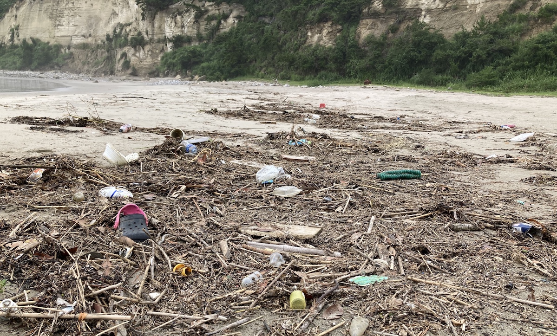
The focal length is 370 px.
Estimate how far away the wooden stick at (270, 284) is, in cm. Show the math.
Edges: (293, 259), (249, 308)
Actual span ≈ 34.5 cm
Apparent span = √((293 − 249)² + (308 − 259)²) = 66 px
Depth = focal length × actual span / apparent span = 370 × 34.5 / 66 = 193.4 cm
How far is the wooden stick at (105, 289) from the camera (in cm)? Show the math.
Edges: (84, 296), (122, 283)
Actual span ≈ 19.9 cm
Apparent span = √((122 − 84)² + (296 − 283)²) = 40 px
Depth = focal length × actual span / apparent span = 370 × 19.9 / 40 = 184.1 cm
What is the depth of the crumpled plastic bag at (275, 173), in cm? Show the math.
Edges: (255, 177), (283, 169)
Actual span ≈ 31.1 cm
Apparent span = √((283 − 255)² + (177 − 169)²) = 29 px
Depth = focal length × actual span / apparent span = 370 × 31.1 / 29 = 396.8 cm
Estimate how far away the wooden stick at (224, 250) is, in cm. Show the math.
Edges: (222, 240), (228, 259)
Actual span ≈ 12.7 cm
Apparent span = √((228 − 222)² + (259 − 240)²) = 20 px
Depth = focal length × actual span / apparent span = 370 × 12.7 / 20 = 234.9 cm
